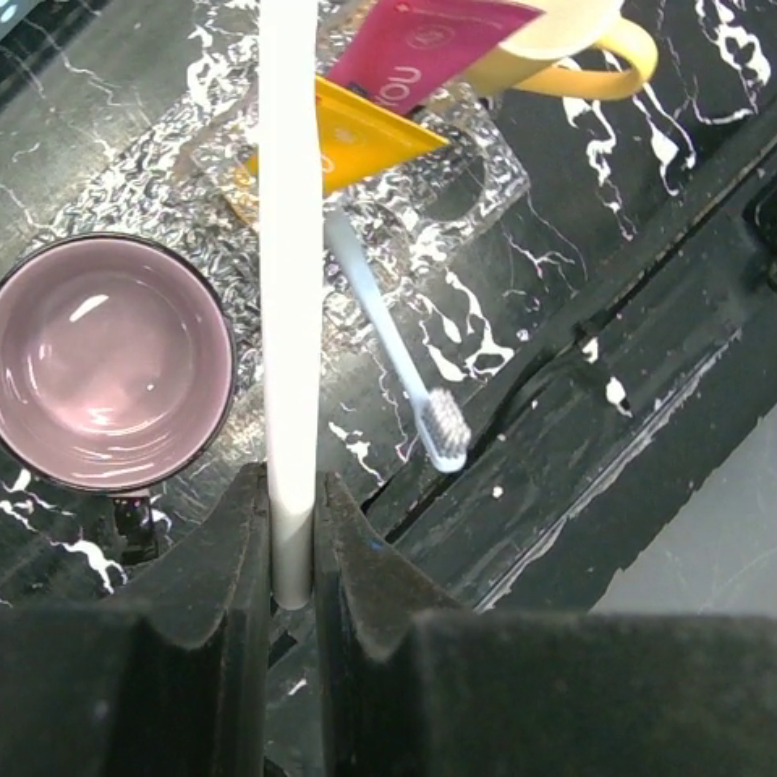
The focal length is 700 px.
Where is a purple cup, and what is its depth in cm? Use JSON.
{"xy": [102, 348], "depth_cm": 31.9}
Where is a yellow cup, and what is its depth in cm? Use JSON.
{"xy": [531, 49], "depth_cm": 25.0}
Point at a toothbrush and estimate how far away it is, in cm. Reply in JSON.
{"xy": [442, 428], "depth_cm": 20.3}
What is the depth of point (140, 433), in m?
0.319
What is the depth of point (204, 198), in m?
0.327
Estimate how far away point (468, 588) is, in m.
0.389
